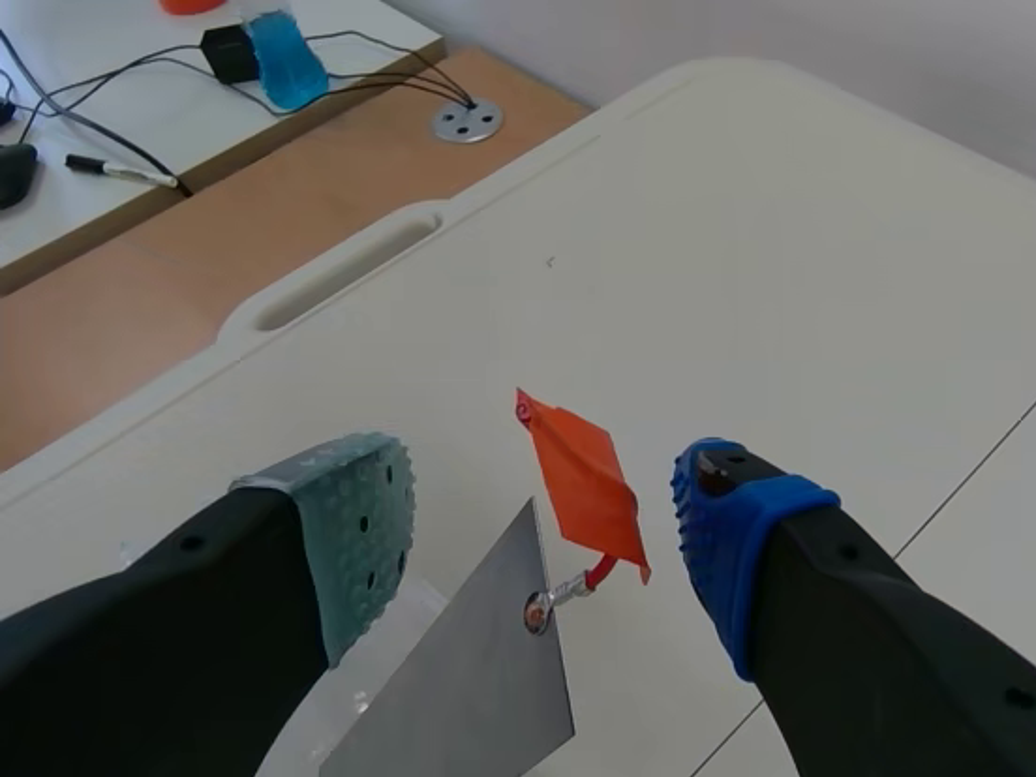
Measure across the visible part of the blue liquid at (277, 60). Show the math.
Real span ≈ 5.6 cm
Endpoints: (260, 70), (307, 46)
Span in pixels = √((307 - 260)² + (70 - 46)²) = 53 px
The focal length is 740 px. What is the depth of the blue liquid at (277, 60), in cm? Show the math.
Distance = focal length · real span / span in pixels = 740 · 5.6 / 53 = 78.2 cm
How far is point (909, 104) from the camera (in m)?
0.523
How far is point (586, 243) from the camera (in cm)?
35.2
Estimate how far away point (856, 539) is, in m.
0.077
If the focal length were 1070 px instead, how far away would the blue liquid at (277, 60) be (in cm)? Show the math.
Distance = focal length · real span / span in pixels = 1070 · 5.6 / 53 = 113.1 cm
